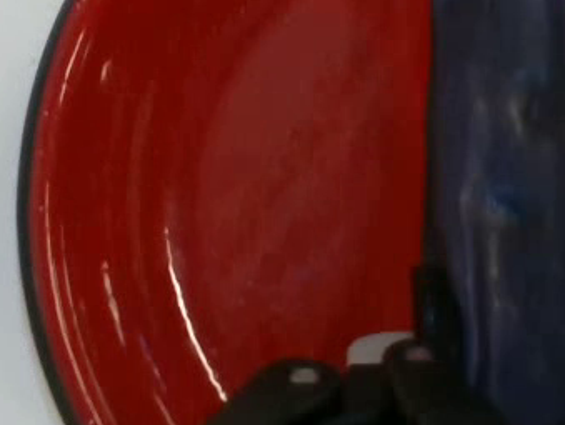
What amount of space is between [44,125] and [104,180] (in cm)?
2.1

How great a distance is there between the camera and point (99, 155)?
253 mm

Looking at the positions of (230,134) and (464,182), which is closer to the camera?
(464,182)

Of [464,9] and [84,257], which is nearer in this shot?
[464,9]

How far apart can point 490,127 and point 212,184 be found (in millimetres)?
112

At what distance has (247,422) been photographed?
0.418 ft

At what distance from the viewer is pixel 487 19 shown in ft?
0.557

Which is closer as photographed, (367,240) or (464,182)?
(464,182)

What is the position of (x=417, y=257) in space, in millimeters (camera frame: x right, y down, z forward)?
(34, 12, 257)

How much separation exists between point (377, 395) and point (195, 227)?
0.131 m

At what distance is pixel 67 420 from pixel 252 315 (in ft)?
0.169

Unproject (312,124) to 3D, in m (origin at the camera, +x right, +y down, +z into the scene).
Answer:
(0.008, -0.024, 0.268)

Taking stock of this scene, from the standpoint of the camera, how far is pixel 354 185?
0.861ft

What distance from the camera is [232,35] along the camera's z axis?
0.896 feet

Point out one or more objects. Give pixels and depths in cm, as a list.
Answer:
- eggplant (515, 165): 16.4 cm
- red plate (225, 165): 26.6 cm

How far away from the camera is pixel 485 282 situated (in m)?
0.162

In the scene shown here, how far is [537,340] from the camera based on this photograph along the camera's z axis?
159 millimetres

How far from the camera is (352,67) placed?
27.1 centimetres
